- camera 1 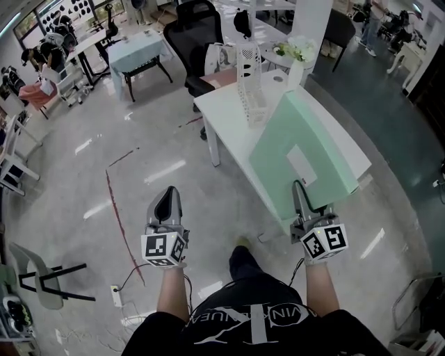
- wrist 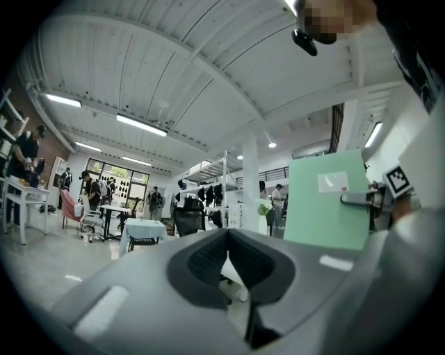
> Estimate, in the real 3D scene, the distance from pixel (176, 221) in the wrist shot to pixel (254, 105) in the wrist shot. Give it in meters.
2.24 m or so.
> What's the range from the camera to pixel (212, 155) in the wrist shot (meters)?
I'd estimate 3.23 m.
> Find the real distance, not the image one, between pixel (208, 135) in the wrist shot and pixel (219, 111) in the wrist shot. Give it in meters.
My estimate is 0.88 m.
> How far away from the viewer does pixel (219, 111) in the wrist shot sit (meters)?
About 1.99 m.
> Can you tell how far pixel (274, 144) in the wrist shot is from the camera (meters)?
Roughly 6.86 m from the viewpoint.
